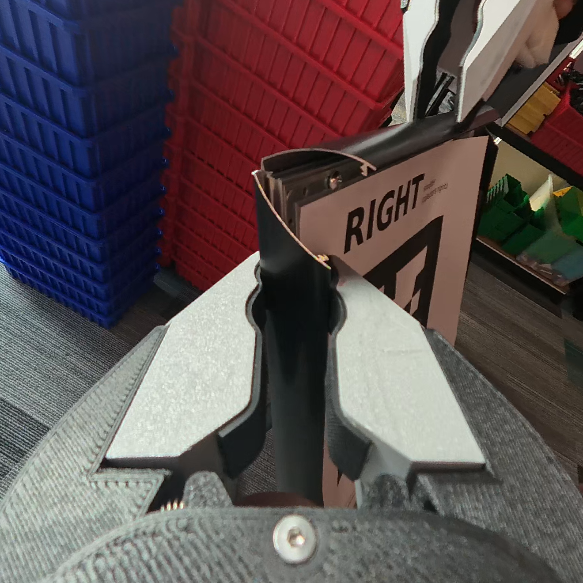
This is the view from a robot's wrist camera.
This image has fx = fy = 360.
1. For point <516, 398> and point <243, 237>, how much farther from the camera is the first?
(1) 118.1 cm
(2) 26.8 cm
(3) 247.7 cm
(4) 56.3 cm
4
2. Could you estimate how far point <94, 264> is from the camera?
(1) 91.1 cm
(2) 19.8 cm
(3) 42.5 cm
(4) 9.2 cm
1
3. Work out how far point <327, 306> is from the camera's viewpoint.
(1) 36.8 cm
(2) 20.4 cm
(3) 11.3 cm
(4) 6.3 cm
3
4. Depth of point <282, 429> from the viewer?
(1) 8.7 cm
(2) 4.8 cm
(3) 15.6 cm
3
5. what depth is point <255, 239> at
(1) 107.1 cm
(2) 154.2 cm
(3) 221.9 cm
(4) 319.5 cm
1
